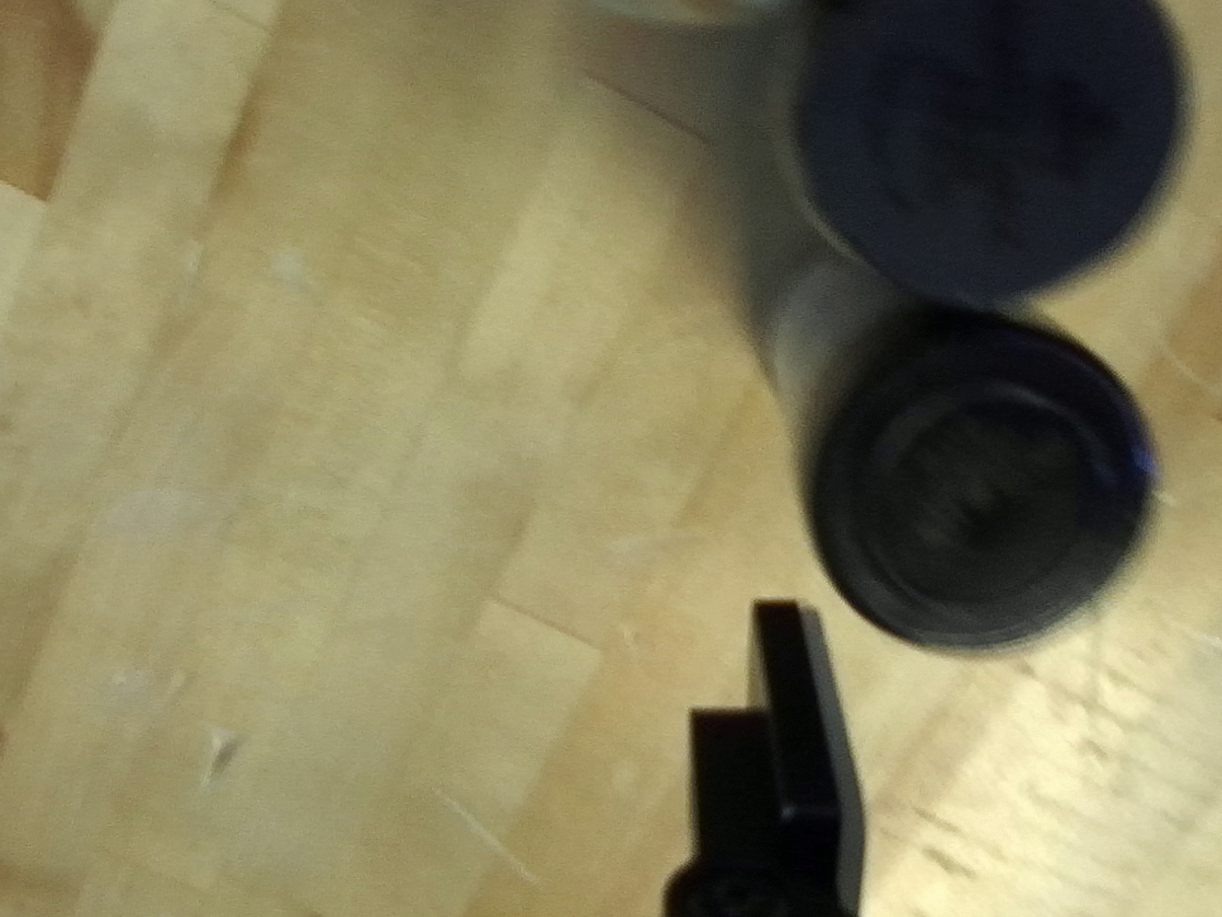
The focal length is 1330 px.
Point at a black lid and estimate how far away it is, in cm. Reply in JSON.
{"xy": [993, 71], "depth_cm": 14.5}
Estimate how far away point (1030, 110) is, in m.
0.147
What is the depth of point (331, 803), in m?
0.311
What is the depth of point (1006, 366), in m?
0.164
